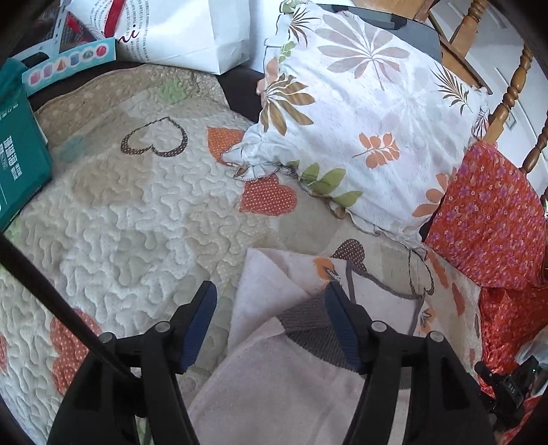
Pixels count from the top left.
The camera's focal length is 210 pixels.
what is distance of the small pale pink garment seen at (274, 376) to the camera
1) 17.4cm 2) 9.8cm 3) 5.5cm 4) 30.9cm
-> 1
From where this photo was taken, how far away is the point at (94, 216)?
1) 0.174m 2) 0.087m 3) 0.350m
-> 1
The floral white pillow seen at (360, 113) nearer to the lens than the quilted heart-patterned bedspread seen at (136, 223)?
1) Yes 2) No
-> 2
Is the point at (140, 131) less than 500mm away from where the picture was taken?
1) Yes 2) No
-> 1
